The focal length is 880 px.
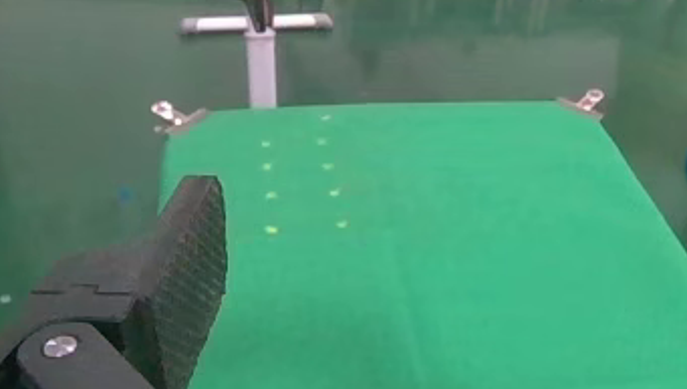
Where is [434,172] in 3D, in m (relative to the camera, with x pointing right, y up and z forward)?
(0.116, 0.028, 1.096)

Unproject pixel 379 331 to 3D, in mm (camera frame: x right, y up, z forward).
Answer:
(39, -135, 878)

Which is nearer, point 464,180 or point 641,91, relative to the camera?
point 464,180

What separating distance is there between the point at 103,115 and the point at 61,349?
243.3 centimetres

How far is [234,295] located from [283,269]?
2.37 inches

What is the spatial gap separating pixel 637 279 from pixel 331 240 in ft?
1.109

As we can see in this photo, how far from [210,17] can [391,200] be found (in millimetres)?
2044

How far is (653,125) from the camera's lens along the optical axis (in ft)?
8.076

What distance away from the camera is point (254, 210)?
1056 mm

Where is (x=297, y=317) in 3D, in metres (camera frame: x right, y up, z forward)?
(-0.043, -0.123, 0.906)

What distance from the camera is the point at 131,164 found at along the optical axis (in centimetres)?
225.3

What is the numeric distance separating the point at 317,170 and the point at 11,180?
1326 mm

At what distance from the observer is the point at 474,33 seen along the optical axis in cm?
301.3

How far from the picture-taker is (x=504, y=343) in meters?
0.850

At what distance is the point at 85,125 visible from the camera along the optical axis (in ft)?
7.871

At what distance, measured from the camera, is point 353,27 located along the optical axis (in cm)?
308.9

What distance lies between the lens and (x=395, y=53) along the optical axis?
2.927m

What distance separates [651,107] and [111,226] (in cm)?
155.5

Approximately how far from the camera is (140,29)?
2.904 metres
